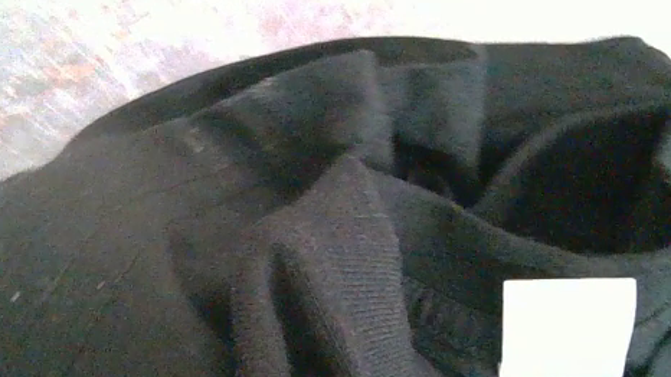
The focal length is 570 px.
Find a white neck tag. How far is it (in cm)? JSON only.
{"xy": [569, 328], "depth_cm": 11.6}
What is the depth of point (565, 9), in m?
0.438
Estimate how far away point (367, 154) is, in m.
0.124
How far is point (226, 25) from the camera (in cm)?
26.0
